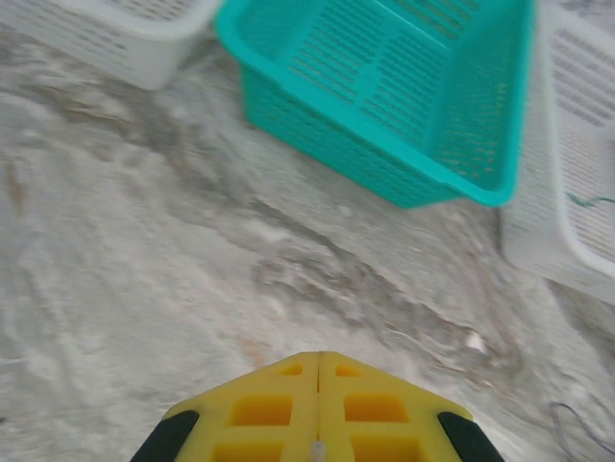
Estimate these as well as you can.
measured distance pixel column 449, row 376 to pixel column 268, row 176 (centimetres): 24
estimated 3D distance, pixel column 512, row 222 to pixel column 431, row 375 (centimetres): 19
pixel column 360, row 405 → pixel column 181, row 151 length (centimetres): 30
